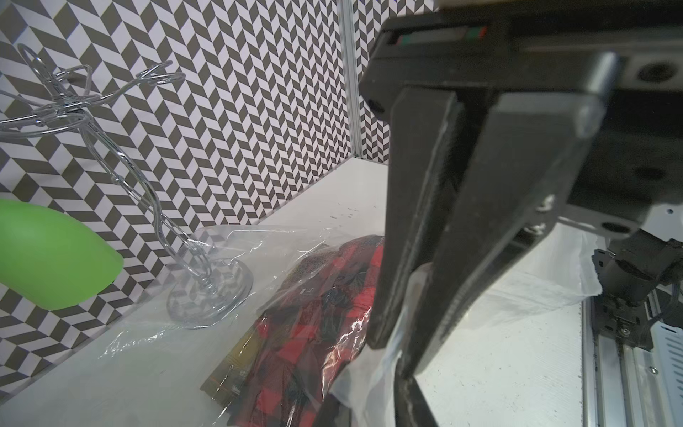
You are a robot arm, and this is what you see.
Measured from the camera, pixel (438, 102) is 69 mm away.
Measured from the camera, pixel (369, 134) is 842 mm away.
Measured from the camera, pixel (485, 91) is 62 mm away.
Measured from the camera, pixel (419, 231) is 77 mm away.
